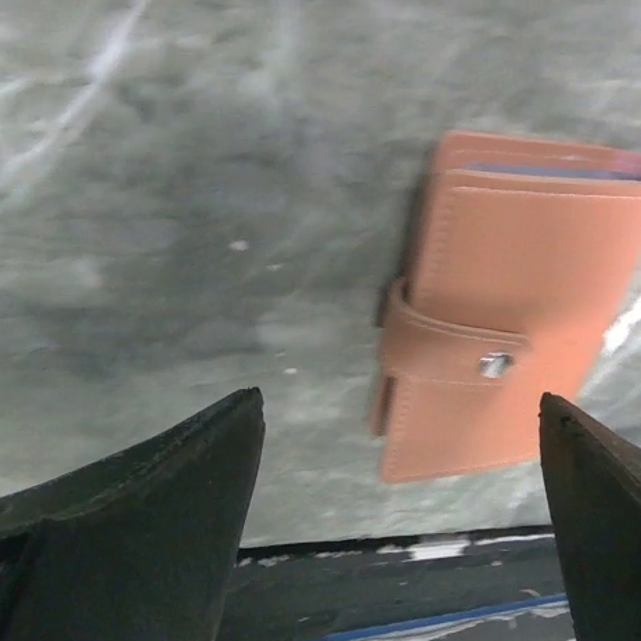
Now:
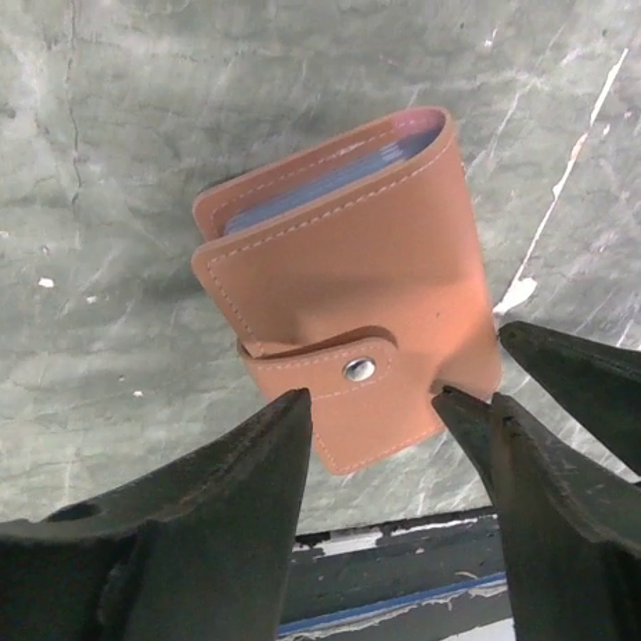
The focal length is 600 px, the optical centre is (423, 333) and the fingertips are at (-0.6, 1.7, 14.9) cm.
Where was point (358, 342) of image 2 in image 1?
[507, 334]
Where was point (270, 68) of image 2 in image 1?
[493, 48]
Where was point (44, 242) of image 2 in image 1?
[250, 203]
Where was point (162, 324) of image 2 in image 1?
[331, 301]
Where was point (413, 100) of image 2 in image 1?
[609, 96]
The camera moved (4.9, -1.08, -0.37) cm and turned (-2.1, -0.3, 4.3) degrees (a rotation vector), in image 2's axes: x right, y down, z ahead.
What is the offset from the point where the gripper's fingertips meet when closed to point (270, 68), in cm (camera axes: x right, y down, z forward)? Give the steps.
In image 1: (493, 48)
Lens distortion: small
With the camera's turn undone = (493, 48) rotated by (2.1, 0.3, -4.3) degrees = (475, 16)
Disparity in x = 475 - 270 = 205 px
Pixels from centre = 475 - 423 = 52 px
Depth = (focal length × move right - pixels from centre × move ahead) / disparity = (600 × 4.9 - 52 × (-0.37)) / 205 = (2940 - (-19.24)) / 205 = 2959.24 / 205 = 14.4 cm
Right of the camera = (x - centre x) × depth / focal length = (270 - 423) × 14.4 / 600 = -3.7 cm
Down from the camera = (y - centre y) × depth / focal length = (68 - 333) × 14.4 / 600 = -6.4 cm
Offset = (right, down, depth) - fingertips = (-3.7, -6.4, 14.4) - (-0.6, 1.7, 14.9) = (-3.1, -8.1, -0.5) cm
If I closed now, would that point be between the fingertips? no
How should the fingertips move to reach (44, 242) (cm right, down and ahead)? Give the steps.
In image 1: (250, 203)
Lens distortion: small
With the camera's turn undone = (250, 203) rotated by (2.1, 0.3, -4.3) degrees = (242, 193)
Disparity in x = 242 - 44 = 198 px
Pixels from centre = 242 - 423 = -181 px
Depth = (focal length × move right - pixels from centre × move ahead) / disparity = (600 × 4.9 - (-181) × (-0.37)) / 198 = (2940 - 66.97) / 198 = 2873.03 / 198 = 14.5 cm
Right of the camera = (x - centre x) × depth / focal length = (44 - 423) × 14.5 / 600 = -9.2 cm
Down from the camera = (y - centre y) × depth / focal length = (242 - 333) × 14.5 / 600 = -2.2 cm
Offset = (right, down, depth) - fingertips = (-9.2, -2.2, 14.5) - (-0.6, 1.7, 14.9) = (-8.6, -3.9, -0.4) cm
If I closed now, would that point be between the fingertips? no
